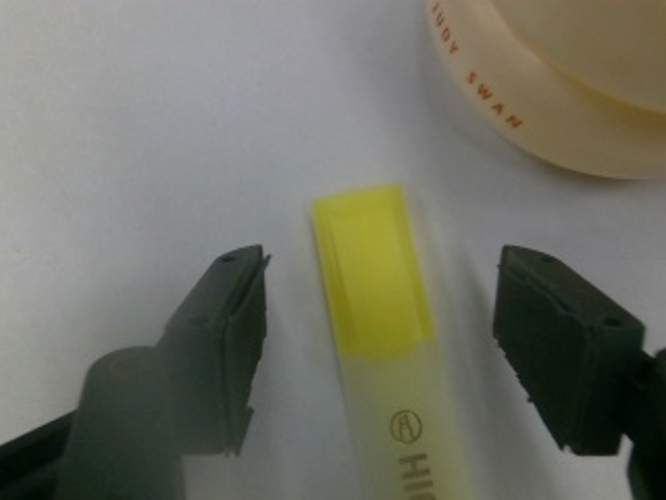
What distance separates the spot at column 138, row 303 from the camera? ~12.5 centimetres
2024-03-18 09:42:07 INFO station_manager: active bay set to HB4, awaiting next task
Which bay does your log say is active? Bay HB4
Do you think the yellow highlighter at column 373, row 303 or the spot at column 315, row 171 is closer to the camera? The yellow highlighter at column 373, row 303
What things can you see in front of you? I can see a yellow highlighter and part of a round cream-coloured object with red lettering, with my two dark gripper fingers at the sides.
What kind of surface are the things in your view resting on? A plain, pale surface
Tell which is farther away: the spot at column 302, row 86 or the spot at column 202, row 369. The spot at column 302, row 86
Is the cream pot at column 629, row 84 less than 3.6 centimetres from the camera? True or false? False
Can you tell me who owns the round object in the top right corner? I can't tell who owns it just from looking at this photo.
